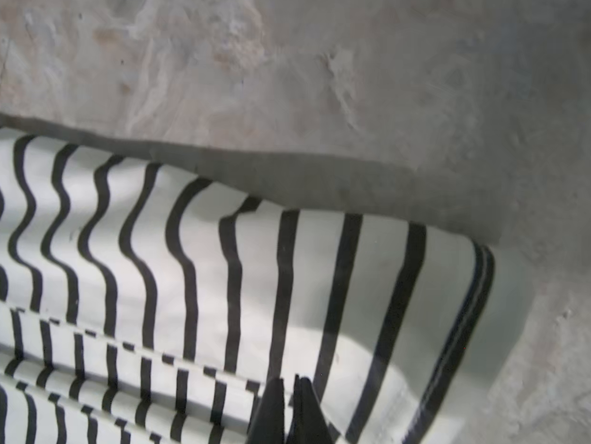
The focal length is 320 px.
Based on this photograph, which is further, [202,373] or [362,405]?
[202,373]

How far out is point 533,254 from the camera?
0.108 m

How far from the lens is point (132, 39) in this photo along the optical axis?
0.105 meters

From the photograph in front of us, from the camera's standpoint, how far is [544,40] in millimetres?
91

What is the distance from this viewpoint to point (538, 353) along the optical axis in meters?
0.118

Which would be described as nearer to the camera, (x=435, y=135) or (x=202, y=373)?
(x=435, y=135)

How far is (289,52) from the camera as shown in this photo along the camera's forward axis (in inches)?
3.93

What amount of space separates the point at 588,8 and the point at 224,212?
0.380 ft

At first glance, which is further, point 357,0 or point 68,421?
point 68,421

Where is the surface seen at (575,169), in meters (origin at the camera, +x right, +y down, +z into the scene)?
(0.083, -0.015, 0.100)

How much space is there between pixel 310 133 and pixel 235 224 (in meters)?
0.038

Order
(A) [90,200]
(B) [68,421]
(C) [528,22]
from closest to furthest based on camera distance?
(C) [528,22]
(A) [90,200]
(B) [68,421]

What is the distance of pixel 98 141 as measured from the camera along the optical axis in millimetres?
117

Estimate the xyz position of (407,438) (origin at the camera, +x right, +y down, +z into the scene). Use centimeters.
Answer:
(3.5, 6.3, 10.4)

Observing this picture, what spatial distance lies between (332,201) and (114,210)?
0.264 feet

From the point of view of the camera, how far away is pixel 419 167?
0.105 metres

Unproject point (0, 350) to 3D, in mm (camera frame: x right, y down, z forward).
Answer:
(-155, 63, 161)

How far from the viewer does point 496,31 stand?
0.092 m

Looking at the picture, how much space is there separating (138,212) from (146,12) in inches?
2.49

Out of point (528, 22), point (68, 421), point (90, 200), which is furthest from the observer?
point (68, 421)

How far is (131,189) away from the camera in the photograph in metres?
0.113

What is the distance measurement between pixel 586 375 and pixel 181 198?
0.153 meters

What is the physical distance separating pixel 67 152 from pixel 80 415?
120mm
